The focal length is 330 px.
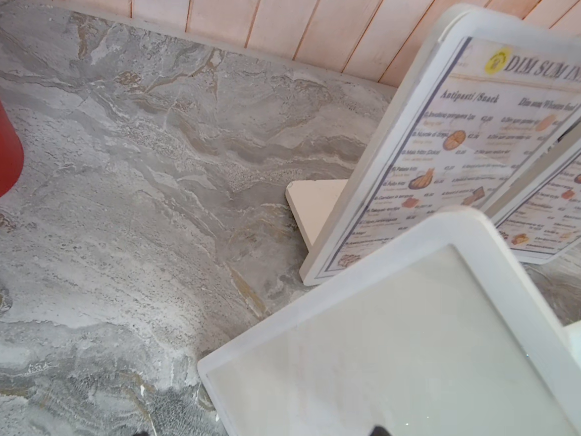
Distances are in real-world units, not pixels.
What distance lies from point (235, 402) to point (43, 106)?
11.39 inches

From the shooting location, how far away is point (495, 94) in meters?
0.223

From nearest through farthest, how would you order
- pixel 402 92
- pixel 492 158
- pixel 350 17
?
pixel 402 92 < pixel 492 158 < pixel 350 17

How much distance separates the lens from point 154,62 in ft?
1.172

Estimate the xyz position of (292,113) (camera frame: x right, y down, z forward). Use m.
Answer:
(-0.001, -0.112, 0.407)

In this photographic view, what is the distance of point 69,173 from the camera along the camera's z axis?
27.3 cm

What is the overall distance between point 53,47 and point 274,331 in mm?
335

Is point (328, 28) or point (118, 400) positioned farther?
point (328, 28)

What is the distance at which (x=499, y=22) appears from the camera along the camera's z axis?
0.608ft

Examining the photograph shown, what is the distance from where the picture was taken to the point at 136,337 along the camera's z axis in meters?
0.240

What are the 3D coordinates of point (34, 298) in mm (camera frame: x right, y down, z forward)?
(-189, 55, 224)

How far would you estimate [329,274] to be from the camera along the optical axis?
1.043 ft

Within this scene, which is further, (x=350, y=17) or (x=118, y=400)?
(x=350, y=17)

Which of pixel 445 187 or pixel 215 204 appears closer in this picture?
pixel 445 187

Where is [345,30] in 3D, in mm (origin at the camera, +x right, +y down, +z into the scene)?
(66, -219, 459)

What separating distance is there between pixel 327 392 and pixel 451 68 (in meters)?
0.171

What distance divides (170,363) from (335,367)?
0.150 meters

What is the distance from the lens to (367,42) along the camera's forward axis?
477 mm

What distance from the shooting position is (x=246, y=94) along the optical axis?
1.283 ft

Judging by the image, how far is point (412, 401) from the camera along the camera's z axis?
13.2cm

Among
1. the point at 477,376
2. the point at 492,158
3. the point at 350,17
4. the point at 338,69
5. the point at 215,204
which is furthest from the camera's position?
the point at 338,69

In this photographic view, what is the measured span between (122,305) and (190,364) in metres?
0.070

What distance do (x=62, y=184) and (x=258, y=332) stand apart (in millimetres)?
210
